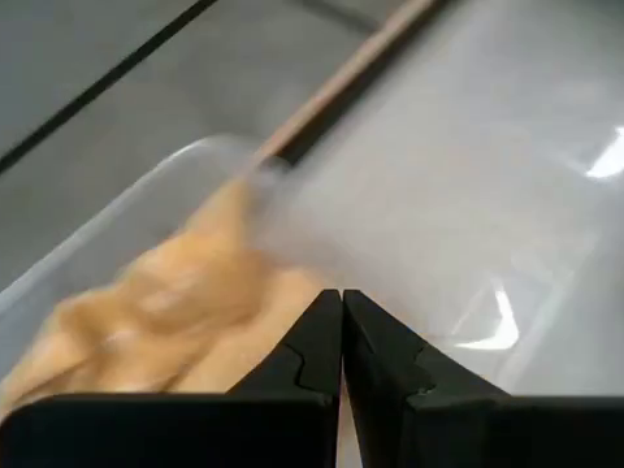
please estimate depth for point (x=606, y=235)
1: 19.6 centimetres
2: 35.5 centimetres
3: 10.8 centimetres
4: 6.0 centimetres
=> 2
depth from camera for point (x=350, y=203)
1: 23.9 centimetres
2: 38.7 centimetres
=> 2
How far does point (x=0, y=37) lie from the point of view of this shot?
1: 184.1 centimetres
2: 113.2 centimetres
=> 1
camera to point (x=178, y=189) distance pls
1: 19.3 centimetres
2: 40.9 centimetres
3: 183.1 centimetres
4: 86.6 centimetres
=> 2
